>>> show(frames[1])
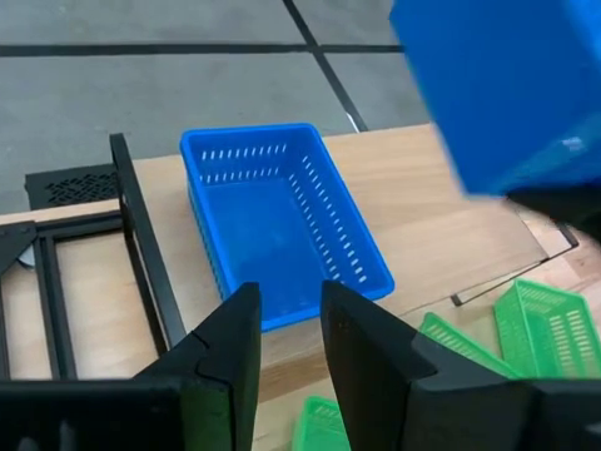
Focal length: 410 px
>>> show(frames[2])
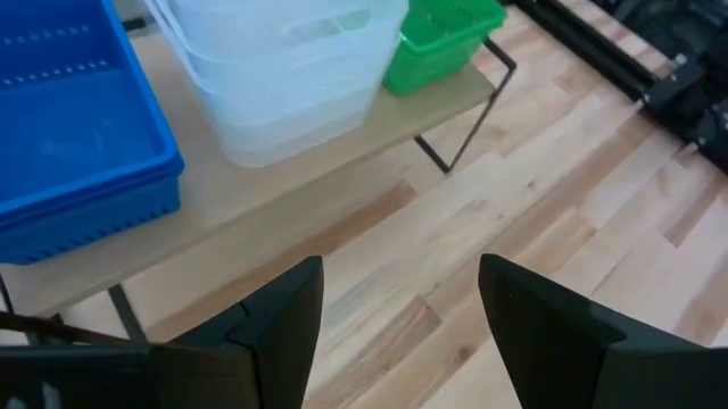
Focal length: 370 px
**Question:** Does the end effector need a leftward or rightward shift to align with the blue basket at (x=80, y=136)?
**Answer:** Left, judging by the image.

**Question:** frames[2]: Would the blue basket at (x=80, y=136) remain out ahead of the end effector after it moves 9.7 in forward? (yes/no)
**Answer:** no

